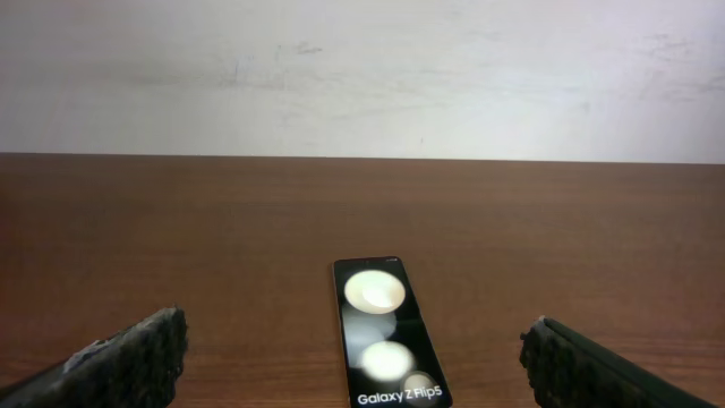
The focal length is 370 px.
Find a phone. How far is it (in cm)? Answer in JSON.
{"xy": [397, 379], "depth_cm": 26.2}
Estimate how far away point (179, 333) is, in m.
0.093
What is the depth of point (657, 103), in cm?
59.8
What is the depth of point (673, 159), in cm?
64.8
